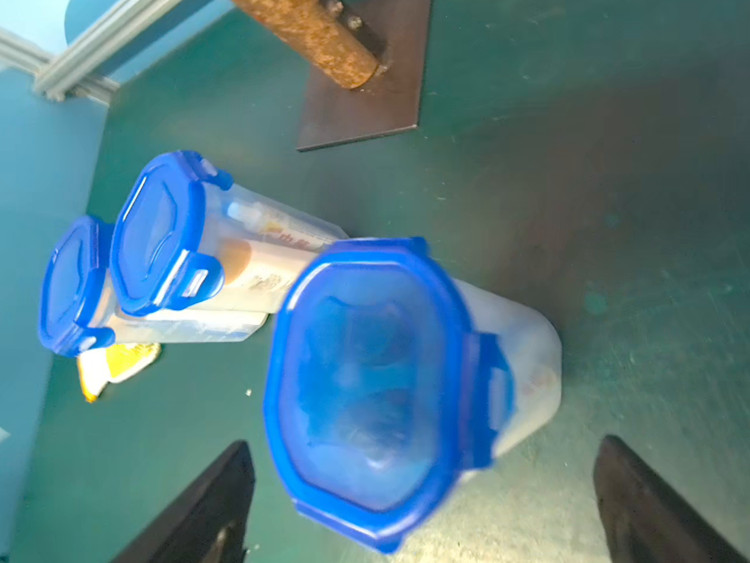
### What's the lateral misalignment of the blue lid @ x=380, y=422 relative to the jaws, in mm? Return JSON. Count right as positive.
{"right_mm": -11}

### Distance from the jaw tips to the blue lid @ x=380, y=422 along the approach axis, in mm? Return JSON.
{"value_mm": 22}

